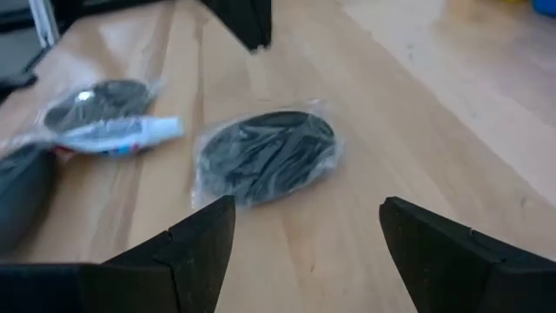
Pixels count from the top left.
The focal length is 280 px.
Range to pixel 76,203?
Approx. 19.7 centimetres
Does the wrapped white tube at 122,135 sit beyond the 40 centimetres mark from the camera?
No
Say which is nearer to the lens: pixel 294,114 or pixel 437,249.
Pixel 437,249
